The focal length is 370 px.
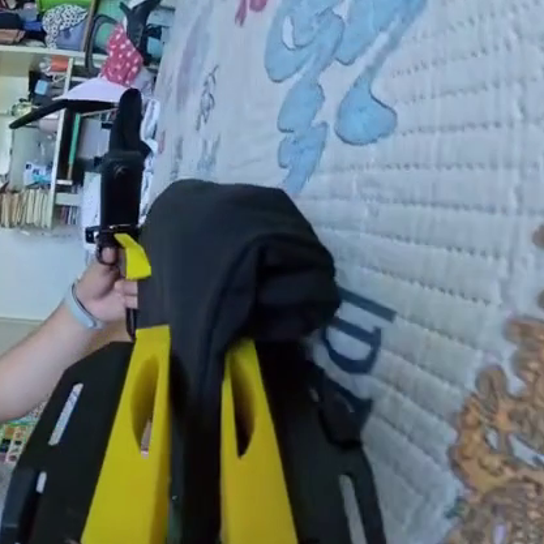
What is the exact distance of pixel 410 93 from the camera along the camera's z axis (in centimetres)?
13.3

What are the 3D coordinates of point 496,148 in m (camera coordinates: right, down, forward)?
(0.069, -0.039, 0.101)

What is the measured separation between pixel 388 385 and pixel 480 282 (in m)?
0.051

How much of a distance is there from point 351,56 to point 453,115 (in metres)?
0.074

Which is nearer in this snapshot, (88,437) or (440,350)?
(88,437)

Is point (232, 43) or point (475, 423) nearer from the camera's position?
point (475, 423)

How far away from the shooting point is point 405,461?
0.377ft

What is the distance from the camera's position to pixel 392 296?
0.443ft

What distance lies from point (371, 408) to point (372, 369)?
0.050ft

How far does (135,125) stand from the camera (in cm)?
71.4

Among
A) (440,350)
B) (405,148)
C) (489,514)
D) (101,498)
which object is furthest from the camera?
(405,148)

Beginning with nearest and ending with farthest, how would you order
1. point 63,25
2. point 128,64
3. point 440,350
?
point 440,350 → point 128,64 → point 63,25

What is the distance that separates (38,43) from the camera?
1.923m

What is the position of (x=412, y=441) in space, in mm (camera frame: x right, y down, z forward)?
(51, 55, 114)

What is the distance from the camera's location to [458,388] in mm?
104

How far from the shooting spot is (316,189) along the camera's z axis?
0.608 feet

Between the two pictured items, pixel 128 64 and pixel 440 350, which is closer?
pixel 440 350

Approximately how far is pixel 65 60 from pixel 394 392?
2.688 m

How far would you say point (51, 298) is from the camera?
8.912 feet

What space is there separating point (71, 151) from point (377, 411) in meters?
2.603

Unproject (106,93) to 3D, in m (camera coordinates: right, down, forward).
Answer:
(-0.575, -0.689, 1.204)

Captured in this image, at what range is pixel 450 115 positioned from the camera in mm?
116
